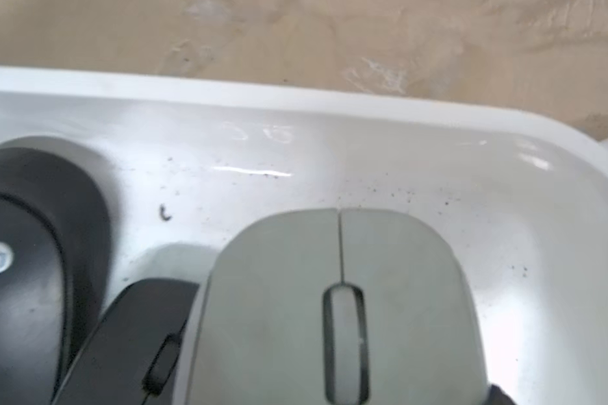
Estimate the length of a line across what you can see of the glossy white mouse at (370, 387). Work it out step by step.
Actual size ≈ 5.9 cm
Edge pixels: (176, 387), (487, 387)
Apparent size = 487 - 176 = 311 px
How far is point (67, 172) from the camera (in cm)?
15.7
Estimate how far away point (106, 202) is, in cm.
17.3
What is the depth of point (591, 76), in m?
0.17
